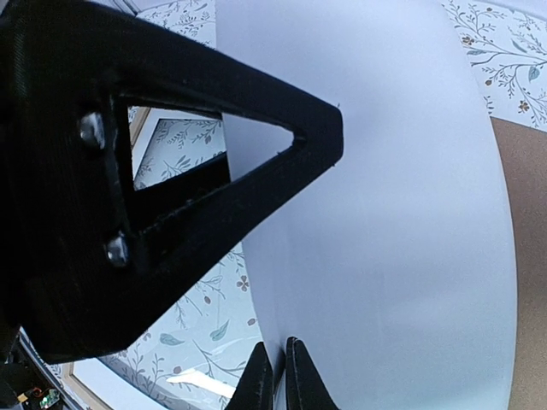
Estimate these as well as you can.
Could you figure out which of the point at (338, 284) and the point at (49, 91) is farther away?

the point at (338, 284)

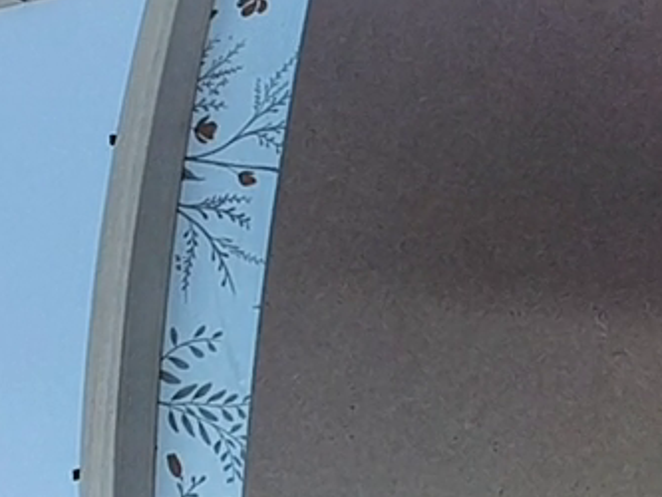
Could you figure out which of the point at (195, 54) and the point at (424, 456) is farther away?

the point at (195, 54)

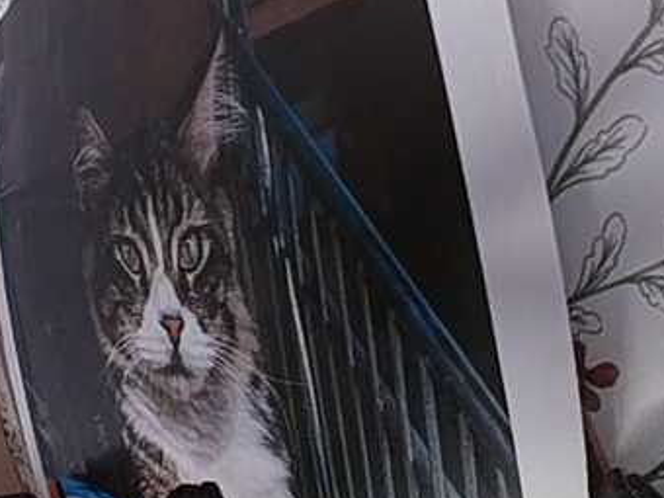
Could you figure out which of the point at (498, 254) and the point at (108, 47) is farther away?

the point at (108, 47)

